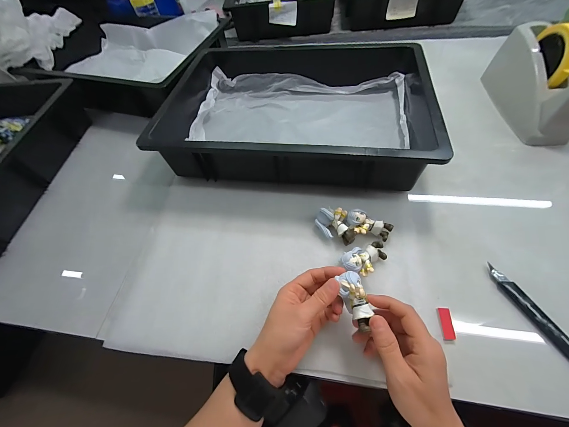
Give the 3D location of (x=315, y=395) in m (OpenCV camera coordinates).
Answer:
(0.034, 0.196, 0.259)

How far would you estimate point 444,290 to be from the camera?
0.309 m

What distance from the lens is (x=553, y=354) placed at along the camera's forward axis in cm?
26.3

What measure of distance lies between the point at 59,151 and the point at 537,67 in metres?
0.891

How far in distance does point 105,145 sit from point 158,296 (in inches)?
14.29

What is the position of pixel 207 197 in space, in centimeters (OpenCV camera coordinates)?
(-13.7, -2.8, 43.4)

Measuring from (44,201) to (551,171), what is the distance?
0.878 meters

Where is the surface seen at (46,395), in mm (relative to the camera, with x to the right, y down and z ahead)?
(-1081, 824, 1095)

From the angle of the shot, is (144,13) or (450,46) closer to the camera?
(450,46)

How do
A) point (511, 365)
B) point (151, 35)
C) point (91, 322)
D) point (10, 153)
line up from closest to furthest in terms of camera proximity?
point (511, 365)
point (91, 322)
point (10, 153)
point (151, 35)

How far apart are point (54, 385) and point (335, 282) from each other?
159.2cm

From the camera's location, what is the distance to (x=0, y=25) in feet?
1.683

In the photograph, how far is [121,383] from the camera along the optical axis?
1.333 meters

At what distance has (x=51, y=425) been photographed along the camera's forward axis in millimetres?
1107

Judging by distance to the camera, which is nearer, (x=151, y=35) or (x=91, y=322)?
(x=91, y=322)

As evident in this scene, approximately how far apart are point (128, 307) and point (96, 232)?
6.26 inches

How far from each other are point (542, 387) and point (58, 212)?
727 millimetres

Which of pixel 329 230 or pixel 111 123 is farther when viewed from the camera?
pixel 111 123

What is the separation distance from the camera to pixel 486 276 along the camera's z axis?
0.310 metres

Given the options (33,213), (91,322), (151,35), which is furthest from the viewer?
(151,35)

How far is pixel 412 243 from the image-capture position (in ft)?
1.123

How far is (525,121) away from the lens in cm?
42.4

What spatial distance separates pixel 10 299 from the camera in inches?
14.06
